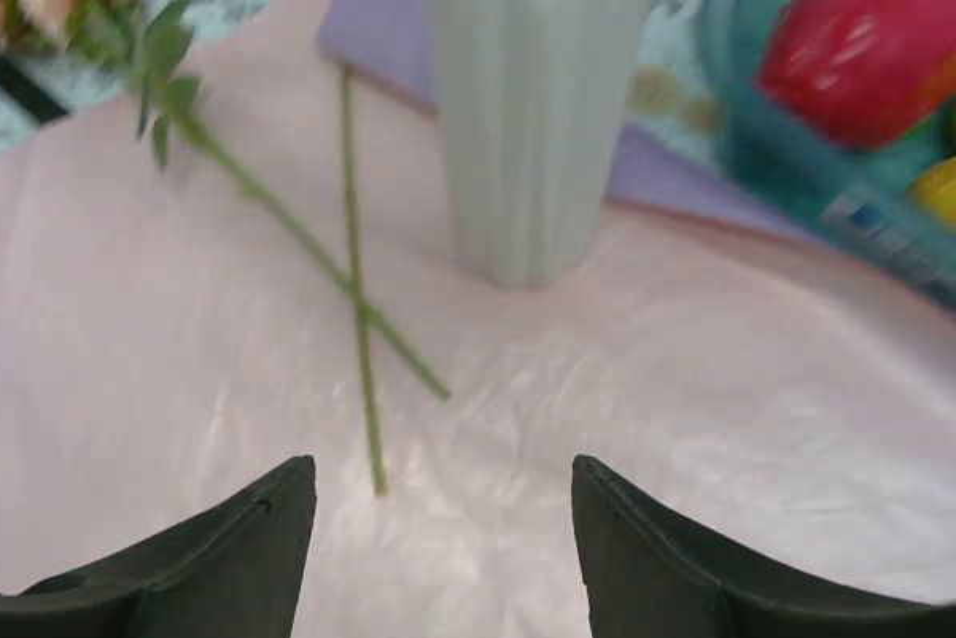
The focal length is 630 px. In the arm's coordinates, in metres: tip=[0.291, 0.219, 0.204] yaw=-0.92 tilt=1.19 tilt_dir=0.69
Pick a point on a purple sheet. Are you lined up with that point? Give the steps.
Purple sheet: at (380, 35)
Going straight down, the gripper lands at: (481, 536)
Offset right in the picture ≈ -0.059 m
Offset up in the picture ≈ 0.307 m
Picture right, in the arm's axes = (cos(yaw), sin(yaw)) = (cos(-0.92), sin(-0.92)) = (0.606, -0.796)
Picture up, in the arm's axes = (-sin(yaw), cos(yaw)) = (0.796, 0.606)
Move = offset right * picture right + offset up * picture up = -0.059 * (0.606, -0.796) + 0.307 * (0.796, 0.606) = (0.209, 0.233) m
Goal = tip + move = (0.291, 0.219) + (0.209, 0.233) = (0.500, 0.452) m
Length of the move = sqrt(0.209^2 + 0.233^2) = 0.313 m
Lined up (within 0.02 m)? 0.313 >= 0.02, so no
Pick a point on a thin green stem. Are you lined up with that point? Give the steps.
Thin green stem: at (368, 374)
Going straight down, the gripper lands at: (481, 536)
Offset right in the picture ≈ -0.063 m
Offset up in the picture ≈ 0.089 m
Picture right, in the arm's axes = (cos(yaw), sin(yaw)) = (cos(-0.92), sin(-0.92)) = (0.606, -0.796)
Picture up, in the arm's axes = (-sin(yaw), cos(yaw)) = (0.796, 0.606)
Move = offset right * picture right + offset up * picture up = -0.063 * (0.606, -0.796) + 0.089 * (0.796, 0.606) = (0.033, 0.104) m
Goal = tip + move = (0.291, 0.219) + (0.033, 0.104) = (0.324, 0.323) m
Length of the move = sqrt(0.033^2 + 0.104^2) = 0.109 m
Lined up (within 0.02 m)? 0.109 >= 0.02, so no
